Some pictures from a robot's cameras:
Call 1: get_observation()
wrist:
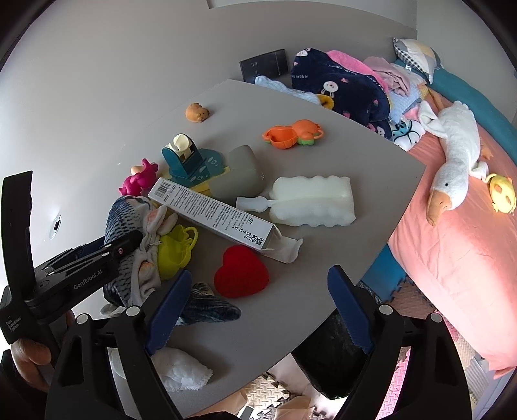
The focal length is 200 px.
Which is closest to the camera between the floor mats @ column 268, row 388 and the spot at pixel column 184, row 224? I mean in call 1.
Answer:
the spot at pixel column 184, row 224
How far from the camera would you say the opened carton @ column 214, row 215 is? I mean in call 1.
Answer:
about 0.180 meters
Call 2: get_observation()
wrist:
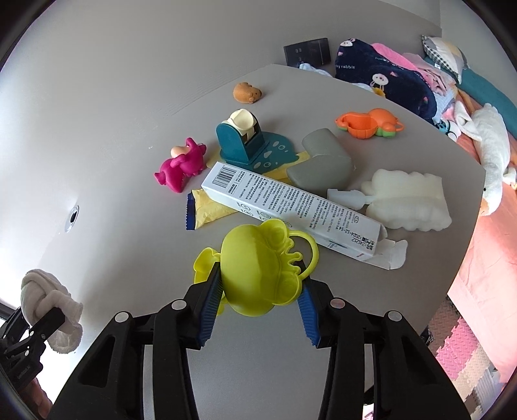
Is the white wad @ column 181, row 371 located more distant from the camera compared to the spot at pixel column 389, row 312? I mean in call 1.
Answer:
yes
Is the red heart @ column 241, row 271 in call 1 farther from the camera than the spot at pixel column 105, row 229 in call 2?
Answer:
no
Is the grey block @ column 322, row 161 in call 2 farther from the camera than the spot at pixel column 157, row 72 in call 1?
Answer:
no
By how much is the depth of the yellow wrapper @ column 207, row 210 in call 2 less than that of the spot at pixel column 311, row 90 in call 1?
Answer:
0.273 meters
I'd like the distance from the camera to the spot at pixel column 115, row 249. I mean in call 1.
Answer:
about 0.129 meters
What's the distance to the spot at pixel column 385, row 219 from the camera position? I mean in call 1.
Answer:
about 0.183 meters
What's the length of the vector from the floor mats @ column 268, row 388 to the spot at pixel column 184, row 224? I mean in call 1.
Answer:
about 0.852 meters
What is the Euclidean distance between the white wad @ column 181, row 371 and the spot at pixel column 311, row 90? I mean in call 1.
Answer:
about 0.621 meters
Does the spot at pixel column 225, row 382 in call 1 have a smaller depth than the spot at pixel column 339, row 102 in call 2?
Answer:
yes
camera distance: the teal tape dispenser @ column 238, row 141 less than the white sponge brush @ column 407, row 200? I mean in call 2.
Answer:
no
